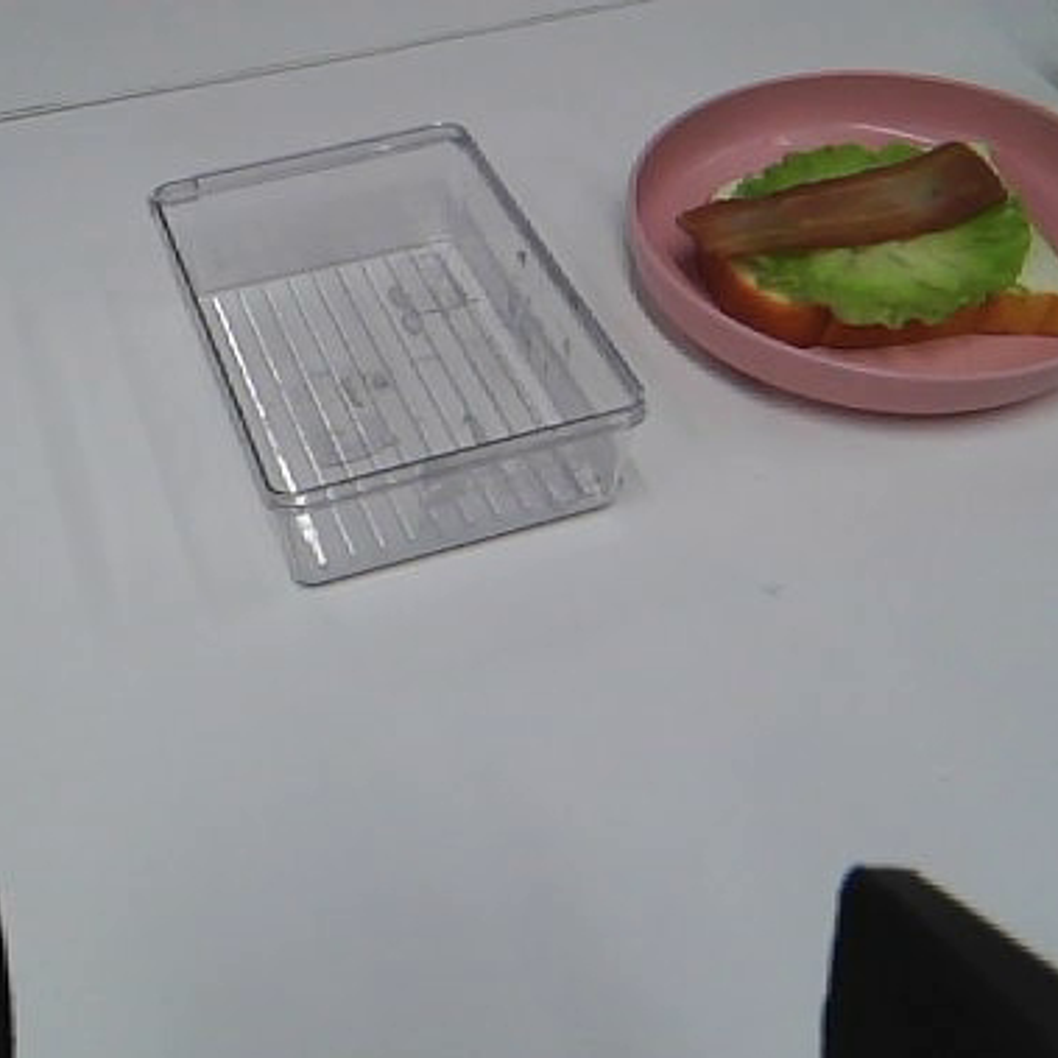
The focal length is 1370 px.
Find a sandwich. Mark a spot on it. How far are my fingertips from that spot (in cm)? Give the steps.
Where the fingertips would meet: pixel (413, 970), depth ~ 12.1 cm
Sandwich: pixel (850, 244), depth ~ 54.3 cm
Forward = object depth - fingertip depth = 54.3 - 12.1 = 42.2 cm
Right of the fingertips ~ 17.1 cm
Down from the fingertips ~ -17.5 cm
Straight-line distance = sqrt(forward**2 + right**2 + down**2) = sqrt(42.2**2 + 17.1**2 + (-17.5)**2) = 48.8 cm
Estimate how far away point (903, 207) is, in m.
0.547
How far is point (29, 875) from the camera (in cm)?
40.2
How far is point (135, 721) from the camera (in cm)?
43.7
